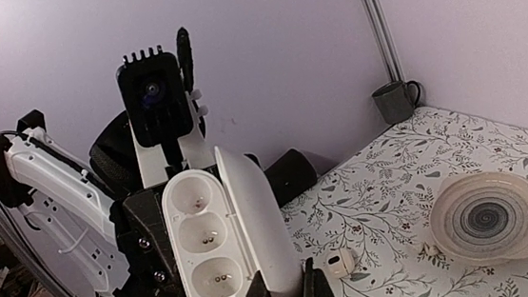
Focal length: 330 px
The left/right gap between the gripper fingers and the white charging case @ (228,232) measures 0.020m to the left.
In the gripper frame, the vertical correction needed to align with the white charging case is 0.010m up.
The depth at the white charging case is 0.100m.
